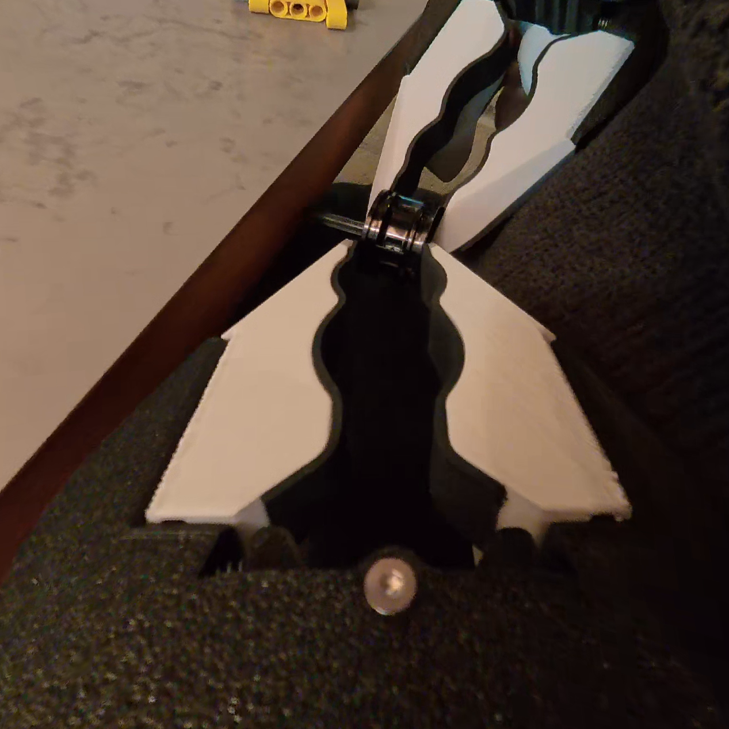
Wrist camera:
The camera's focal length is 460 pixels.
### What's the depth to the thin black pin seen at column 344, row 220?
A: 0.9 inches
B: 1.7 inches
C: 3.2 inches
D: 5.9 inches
D

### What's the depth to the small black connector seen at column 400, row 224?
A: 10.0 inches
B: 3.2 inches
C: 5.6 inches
C

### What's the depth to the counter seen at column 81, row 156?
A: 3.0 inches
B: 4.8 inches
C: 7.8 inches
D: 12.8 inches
B

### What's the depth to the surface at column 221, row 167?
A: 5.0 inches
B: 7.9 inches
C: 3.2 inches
A

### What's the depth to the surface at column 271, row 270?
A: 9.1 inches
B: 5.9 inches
B

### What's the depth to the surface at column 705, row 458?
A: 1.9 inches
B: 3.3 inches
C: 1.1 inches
B

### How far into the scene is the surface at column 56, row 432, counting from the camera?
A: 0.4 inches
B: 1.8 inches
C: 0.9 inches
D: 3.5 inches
D

